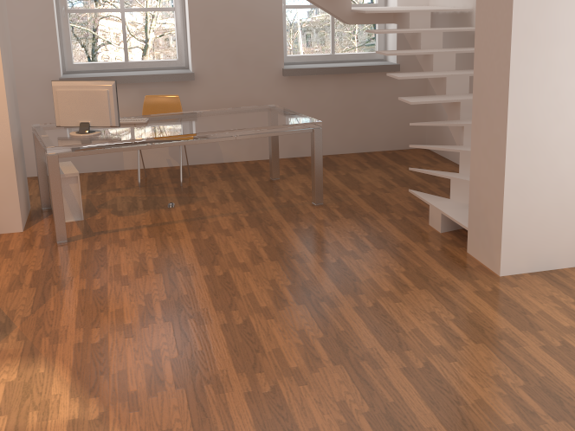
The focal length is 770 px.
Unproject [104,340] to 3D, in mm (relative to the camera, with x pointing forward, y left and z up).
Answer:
(4352, 1008, -690)

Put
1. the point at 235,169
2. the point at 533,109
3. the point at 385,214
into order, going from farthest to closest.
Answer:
the point at 235,169, the point at 385,214, the point at 533,109

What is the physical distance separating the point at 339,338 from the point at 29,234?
308 centimetres

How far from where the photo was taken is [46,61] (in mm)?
7785

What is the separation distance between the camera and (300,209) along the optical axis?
6687mm

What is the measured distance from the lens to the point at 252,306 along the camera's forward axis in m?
4.72

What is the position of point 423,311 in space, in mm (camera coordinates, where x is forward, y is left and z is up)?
(4549, -808, -575)

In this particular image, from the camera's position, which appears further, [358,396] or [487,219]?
[487,219]

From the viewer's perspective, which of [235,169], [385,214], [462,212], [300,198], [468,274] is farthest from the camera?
[235,169]

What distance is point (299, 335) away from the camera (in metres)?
4.32

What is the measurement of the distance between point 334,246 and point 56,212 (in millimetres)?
2106

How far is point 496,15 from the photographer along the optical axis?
4737 millimetres

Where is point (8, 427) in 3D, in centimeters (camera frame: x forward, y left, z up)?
(355, 124, -94)

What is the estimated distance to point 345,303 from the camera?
15.5 ft

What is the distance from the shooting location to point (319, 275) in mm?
5171

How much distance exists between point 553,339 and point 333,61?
17.5 ft

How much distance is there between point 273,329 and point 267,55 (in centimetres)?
452

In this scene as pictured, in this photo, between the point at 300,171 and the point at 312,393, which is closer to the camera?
the point at 312,393

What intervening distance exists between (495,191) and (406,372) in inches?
65.3

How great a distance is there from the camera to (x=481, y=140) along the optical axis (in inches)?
202

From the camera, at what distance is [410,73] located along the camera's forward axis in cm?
672

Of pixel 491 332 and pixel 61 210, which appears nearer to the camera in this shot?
pixel 491 332

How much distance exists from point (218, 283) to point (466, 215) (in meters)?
1.96
